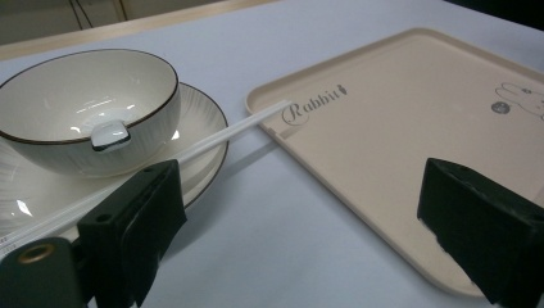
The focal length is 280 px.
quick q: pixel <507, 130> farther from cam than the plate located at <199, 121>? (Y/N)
Y
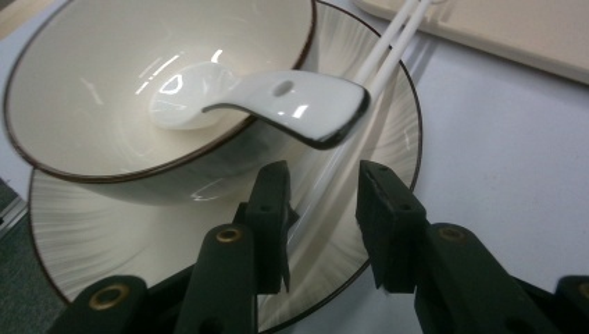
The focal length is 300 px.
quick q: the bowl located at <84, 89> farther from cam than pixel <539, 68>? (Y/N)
N
